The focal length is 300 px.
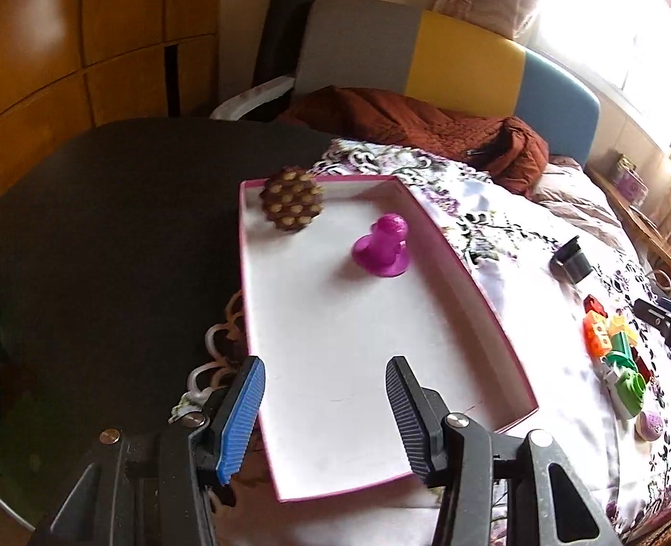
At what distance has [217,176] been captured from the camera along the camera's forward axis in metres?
0.361

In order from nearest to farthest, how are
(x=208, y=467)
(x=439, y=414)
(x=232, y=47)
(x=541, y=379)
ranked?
(x=208, y=467), (x=439, y=414), (x=541, y=379), (x=232, y=47)

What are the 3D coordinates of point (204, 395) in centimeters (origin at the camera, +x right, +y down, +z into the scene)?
(-9.0, 8.4, 17.7)

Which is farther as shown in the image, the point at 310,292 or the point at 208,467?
the point at 310,292

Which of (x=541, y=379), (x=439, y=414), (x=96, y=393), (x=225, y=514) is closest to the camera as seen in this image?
(x=439, y=414)

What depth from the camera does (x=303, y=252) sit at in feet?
0.918

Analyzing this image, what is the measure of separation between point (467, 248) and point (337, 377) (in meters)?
0.235

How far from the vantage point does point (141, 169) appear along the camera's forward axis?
0.365m

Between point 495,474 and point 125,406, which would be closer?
point 495,474

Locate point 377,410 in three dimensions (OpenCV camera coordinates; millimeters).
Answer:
(29, 94, 187)

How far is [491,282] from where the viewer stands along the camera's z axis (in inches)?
11.73

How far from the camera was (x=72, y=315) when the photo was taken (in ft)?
0.642

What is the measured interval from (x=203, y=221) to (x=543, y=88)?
1.115 m

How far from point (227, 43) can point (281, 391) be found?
1.507 metres

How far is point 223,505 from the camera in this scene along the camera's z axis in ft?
0.437

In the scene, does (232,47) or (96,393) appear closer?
(96,393)

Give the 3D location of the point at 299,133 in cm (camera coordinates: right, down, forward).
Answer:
(-6.2, -24.6, 48.1)

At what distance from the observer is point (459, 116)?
2.467 feet

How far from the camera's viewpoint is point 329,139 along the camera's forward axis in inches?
18.66

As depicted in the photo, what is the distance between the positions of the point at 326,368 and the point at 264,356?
4.6 cm

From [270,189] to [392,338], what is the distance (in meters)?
0.172

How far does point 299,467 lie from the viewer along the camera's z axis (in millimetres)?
154

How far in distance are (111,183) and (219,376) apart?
0.358m
